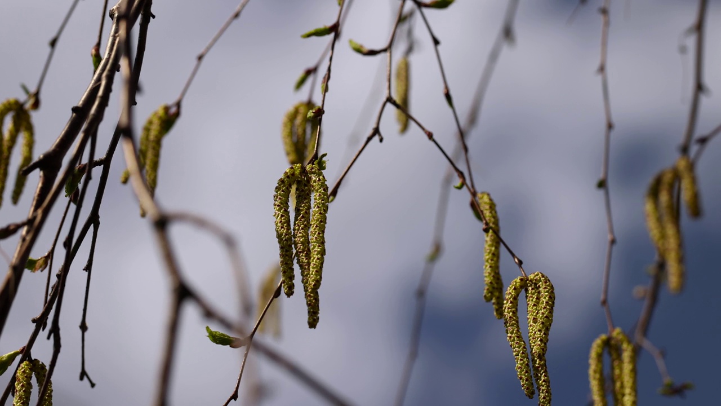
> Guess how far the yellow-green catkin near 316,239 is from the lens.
Roughly 0.312 m
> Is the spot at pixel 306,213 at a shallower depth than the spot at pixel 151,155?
Yes
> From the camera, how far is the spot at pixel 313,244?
Roughly 0.311 m
